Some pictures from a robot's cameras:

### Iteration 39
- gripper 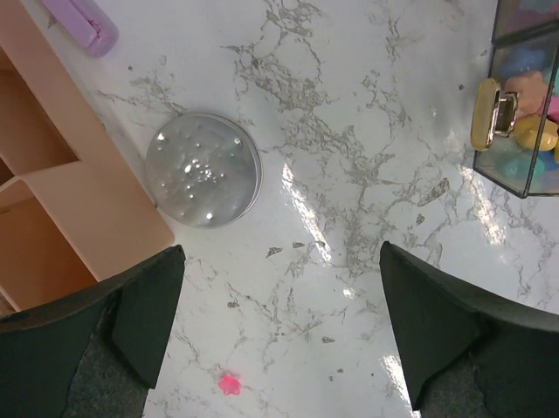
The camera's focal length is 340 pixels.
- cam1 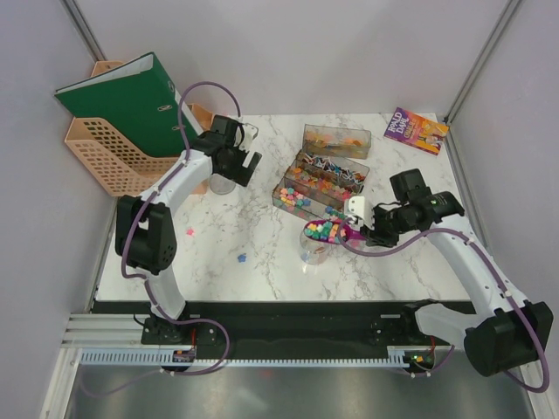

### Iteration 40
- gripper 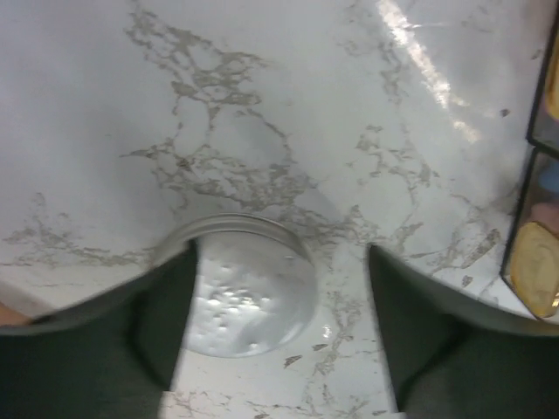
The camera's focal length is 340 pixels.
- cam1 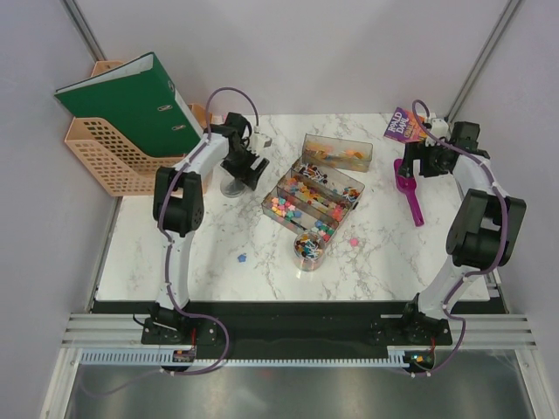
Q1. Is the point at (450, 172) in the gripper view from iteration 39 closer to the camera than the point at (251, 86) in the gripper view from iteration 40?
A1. No.

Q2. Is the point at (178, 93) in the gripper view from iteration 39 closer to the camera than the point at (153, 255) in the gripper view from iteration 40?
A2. No.

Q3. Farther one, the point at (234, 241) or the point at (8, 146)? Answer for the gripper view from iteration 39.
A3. The point at (234, 241).

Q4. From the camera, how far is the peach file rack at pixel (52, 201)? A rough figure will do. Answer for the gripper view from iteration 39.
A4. Around 19 centimetres.

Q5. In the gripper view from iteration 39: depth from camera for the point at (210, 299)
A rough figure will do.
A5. Around 29 centimetres.

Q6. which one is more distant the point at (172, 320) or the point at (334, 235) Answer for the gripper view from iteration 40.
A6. The point at (334, 235).

